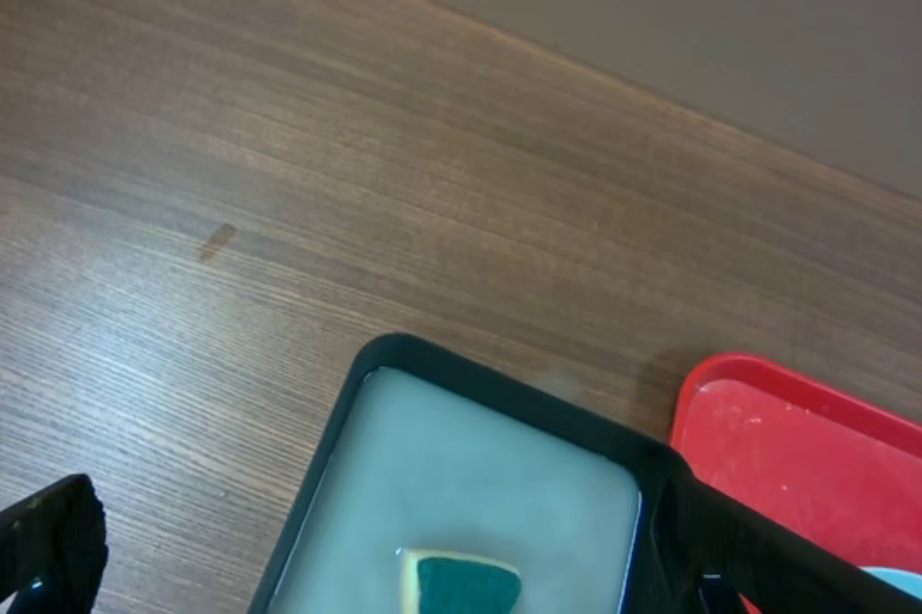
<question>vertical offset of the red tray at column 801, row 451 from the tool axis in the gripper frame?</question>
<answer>down: 154 mm</answer>
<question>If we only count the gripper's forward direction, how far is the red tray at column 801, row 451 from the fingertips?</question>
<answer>about 193 mm</answer>
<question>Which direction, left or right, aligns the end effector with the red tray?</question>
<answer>right</answer>
